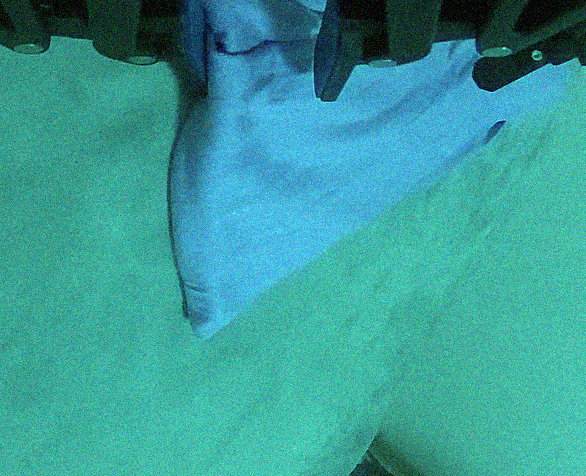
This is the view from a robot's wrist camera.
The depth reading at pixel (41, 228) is 14.6 cm.
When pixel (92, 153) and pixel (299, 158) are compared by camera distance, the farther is pixel (299, 158).
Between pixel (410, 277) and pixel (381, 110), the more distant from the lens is pixel (410, 277).
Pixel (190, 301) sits 22.8 cm from the camera.
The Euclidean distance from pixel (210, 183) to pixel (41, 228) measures 5.8 cm.
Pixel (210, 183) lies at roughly 17.1 cm from the camera.
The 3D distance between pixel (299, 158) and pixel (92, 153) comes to 7.7 cm.
